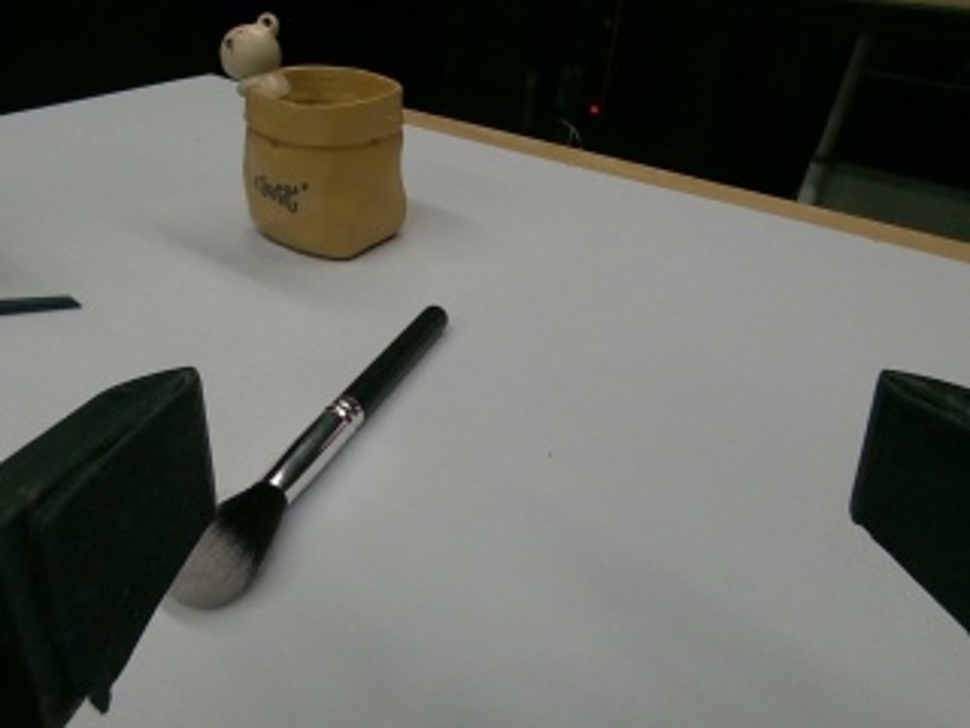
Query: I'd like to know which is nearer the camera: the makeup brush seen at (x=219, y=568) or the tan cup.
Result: the makeup brush
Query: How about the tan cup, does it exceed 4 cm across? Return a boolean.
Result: true
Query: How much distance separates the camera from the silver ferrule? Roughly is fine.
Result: 22 cm
